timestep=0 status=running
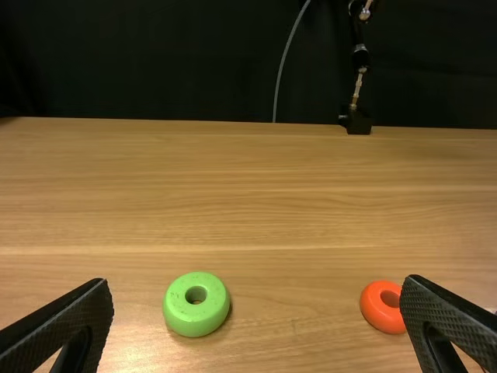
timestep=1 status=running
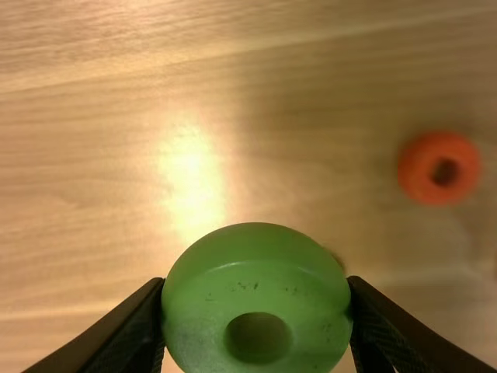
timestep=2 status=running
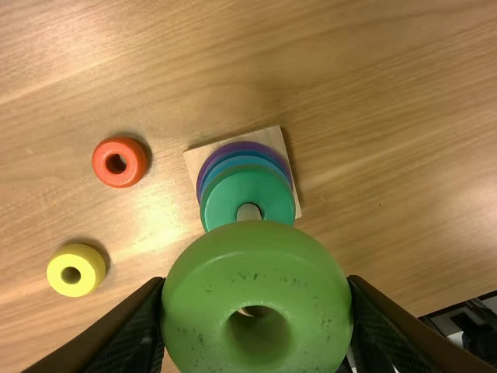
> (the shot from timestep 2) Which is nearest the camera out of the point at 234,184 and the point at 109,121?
Going with the point at 234,184.
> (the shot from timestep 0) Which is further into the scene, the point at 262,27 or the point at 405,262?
The farther one is the point at 262,27.
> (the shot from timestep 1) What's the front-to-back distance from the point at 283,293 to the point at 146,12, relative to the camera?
That's about 0.088m.
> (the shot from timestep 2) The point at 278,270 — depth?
I'd say 0.071m.
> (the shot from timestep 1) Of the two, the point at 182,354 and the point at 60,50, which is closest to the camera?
the point at 182,354
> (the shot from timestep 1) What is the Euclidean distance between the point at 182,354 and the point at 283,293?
It comes to 0.032m.
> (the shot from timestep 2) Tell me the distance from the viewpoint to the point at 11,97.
Maybe 0.250m.
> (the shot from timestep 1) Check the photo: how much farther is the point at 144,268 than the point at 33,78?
Something like 0.042m.
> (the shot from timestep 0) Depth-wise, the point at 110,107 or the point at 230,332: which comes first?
The point at 230,332 is nearer.
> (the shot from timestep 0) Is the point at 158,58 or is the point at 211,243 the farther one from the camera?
The point at 158,58, it's more distant.
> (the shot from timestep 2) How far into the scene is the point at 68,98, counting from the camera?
About 0.253m.
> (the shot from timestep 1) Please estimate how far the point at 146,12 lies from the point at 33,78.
That's roughly 0.077m.
